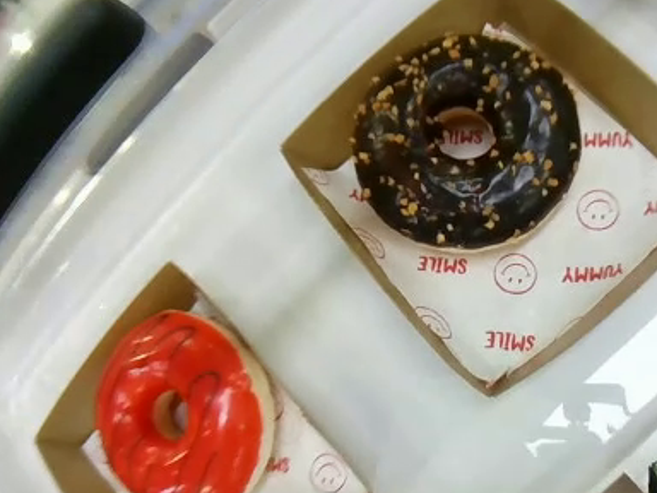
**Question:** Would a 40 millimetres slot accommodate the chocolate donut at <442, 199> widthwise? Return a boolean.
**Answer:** false

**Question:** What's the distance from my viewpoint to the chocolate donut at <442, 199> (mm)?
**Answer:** 234 millimetres

